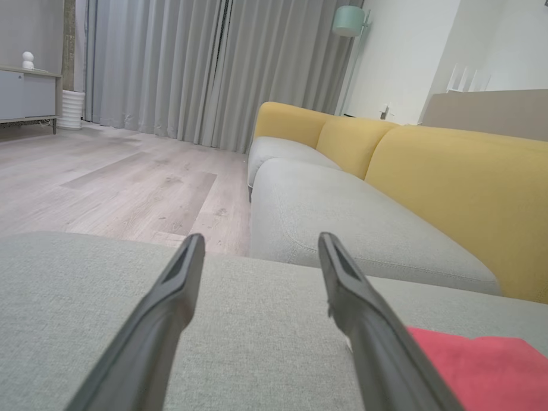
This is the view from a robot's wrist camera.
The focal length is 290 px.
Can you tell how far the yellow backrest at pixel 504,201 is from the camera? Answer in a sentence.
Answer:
In camera coordinates, the yellow backrest at pixel 504,201 has a depth of 0.80 metres.
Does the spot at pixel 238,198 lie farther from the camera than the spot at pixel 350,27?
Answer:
No
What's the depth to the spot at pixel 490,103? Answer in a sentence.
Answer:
The spot at pixel 490,103 lies at roughly 1.33 metres from the camera.
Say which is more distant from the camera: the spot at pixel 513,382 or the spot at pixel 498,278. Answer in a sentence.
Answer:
Between the spot at pixel 513,382 and the spot at pixel 498,278, the one lying at greater depth is the spot at pixel 498,278.
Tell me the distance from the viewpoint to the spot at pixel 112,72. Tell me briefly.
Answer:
The depth of the spot at pixel 112,72 is 3.29 metres.
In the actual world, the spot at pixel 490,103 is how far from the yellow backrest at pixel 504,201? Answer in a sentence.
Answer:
The straight-line distance between the spot at pixel 490,103 and the yellow backrest at pixel 504,201 is 0.77 metres.
